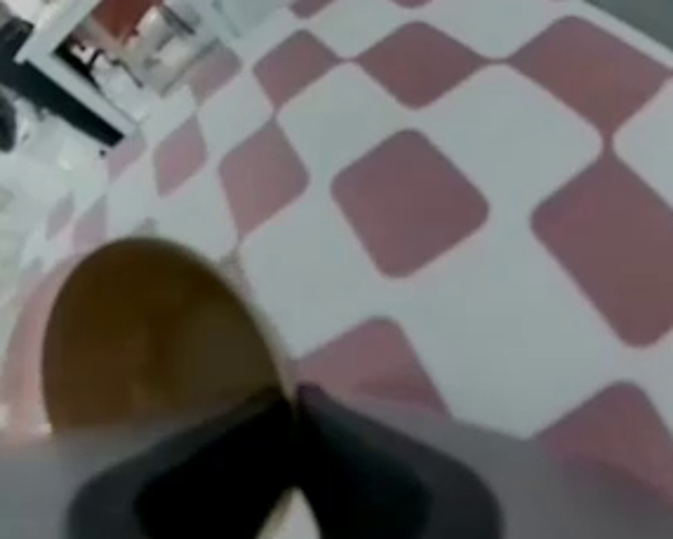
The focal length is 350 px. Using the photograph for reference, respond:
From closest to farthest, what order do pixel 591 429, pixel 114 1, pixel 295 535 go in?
pixel 591 429
pixel 295 535
pixel 114 1

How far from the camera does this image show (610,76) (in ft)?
0.532

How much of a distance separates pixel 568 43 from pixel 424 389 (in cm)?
22.2

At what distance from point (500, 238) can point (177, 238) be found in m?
0.227

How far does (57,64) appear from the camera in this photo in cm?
78.4

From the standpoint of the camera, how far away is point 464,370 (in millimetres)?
159

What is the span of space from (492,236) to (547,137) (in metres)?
0.065

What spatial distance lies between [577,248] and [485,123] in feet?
0.286

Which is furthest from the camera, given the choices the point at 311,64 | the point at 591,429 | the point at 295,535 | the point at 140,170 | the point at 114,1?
the point at 114,1

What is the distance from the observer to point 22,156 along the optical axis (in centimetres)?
266.8

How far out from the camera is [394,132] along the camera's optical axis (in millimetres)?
212

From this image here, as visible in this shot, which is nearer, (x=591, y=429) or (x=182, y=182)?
(x=591, y=429)

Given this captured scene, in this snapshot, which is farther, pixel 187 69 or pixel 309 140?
pixel 187 69

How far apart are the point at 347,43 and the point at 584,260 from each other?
0.237 m

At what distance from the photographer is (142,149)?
0.330 meters

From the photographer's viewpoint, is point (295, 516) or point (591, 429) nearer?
point (591, 429)

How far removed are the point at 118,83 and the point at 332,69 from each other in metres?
2.677

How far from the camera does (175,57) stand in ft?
5.897

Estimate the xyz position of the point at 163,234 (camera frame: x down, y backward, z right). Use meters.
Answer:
(-0.027, -0.270, -0.143)

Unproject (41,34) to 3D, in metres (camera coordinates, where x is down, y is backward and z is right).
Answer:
(-0.677, -0.683, -0.871)

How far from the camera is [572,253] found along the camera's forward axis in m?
0.153

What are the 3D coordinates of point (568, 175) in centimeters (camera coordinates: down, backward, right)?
(-4.4, -16.3, 12.0)

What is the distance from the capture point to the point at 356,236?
201mm
